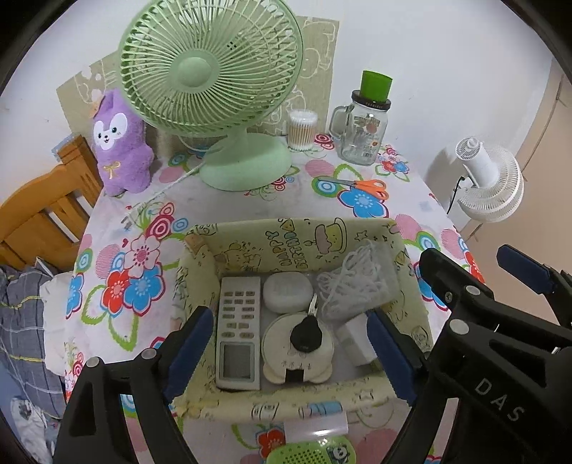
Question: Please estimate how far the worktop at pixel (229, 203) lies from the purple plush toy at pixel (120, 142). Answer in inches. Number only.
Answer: 9.6

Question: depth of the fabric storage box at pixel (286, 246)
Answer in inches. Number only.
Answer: 8.2

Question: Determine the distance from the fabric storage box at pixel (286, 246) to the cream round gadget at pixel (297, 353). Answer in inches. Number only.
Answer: 4.3

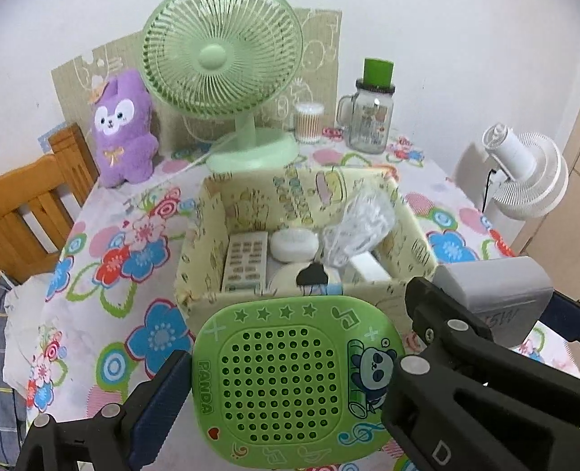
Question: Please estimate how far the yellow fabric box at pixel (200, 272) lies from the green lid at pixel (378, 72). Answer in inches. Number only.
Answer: 17.1

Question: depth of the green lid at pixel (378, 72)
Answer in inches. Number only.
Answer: 16.0

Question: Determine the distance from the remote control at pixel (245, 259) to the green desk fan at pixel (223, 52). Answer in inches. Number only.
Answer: 9.9

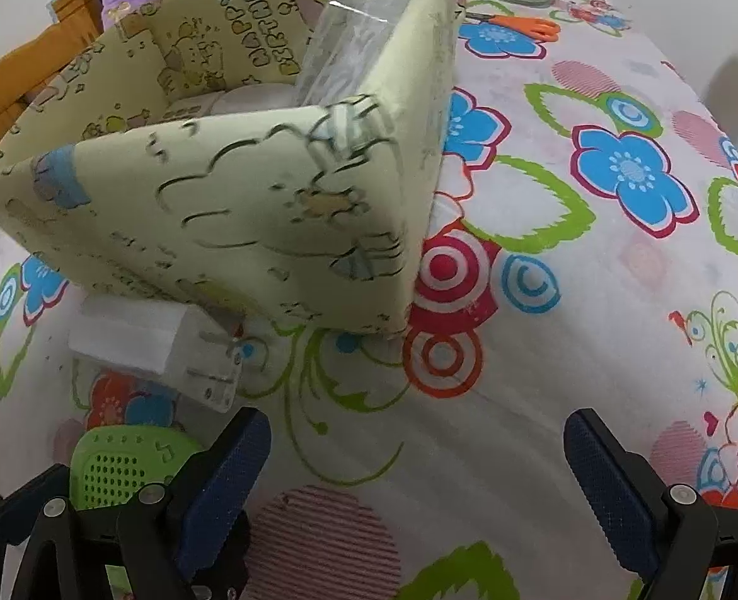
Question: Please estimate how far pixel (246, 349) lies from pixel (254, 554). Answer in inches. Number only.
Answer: 3.2

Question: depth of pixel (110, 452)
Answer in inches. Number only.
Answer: 5.1

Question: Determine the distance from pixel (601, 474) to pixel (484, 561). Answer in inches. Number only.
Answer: 2.2

